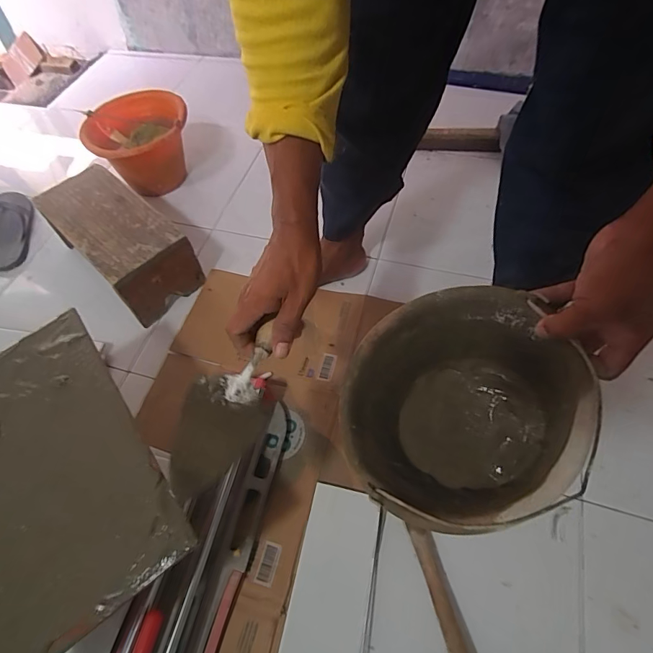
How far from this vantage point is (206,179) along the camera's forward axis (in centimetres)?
114.1

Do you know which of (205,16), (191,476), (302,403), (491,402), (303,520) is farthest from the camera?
(205,16)

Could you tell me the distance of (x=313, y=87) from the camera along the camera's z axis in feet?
1.228

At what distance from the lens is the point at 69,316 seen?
1.911 feet

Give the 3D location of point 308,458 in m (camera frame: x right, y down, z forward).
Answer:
(-0.032, 0.221, 0.684)

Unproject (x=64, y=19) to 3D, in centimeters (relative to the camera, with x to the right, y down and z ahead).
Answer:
(-101.7, -118.0, 158.9)

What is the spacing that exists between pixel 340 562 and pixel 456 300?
1.351ft

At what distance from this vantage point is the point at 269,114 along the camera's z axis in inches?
14.70

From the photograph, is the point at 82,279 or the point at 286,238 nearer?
the point at 286,238

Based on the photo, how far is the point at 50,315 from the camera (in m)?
0.966

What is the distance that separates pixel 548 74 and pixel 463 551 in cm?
62.7

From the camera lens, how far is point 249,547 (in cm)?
59.7

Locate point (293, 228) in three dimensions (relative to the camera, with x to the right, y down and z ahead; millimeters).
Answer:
(-34, -96, 415)

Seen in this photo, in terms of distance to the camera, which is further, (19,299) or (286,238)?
(19,299)

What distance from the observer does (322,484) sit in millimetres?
650

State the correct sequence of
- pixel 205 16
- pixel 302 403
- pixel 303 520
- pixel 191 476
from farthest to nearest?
pixel 205 16
pixel 302 403
pixel 303 520
pixel 191 476

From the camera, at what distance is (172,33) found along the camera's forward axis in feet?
4.840

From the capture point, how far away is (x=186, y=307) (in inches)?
34.67

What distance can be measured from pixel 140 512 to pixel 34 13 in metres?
2.068

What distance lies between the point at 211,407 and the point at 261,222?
2.389ft

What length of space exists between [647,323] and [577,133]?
0.214 meters

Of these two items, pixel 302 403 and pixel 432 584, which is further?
pixel 302 403

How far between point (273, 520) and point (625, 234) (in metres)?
0.571
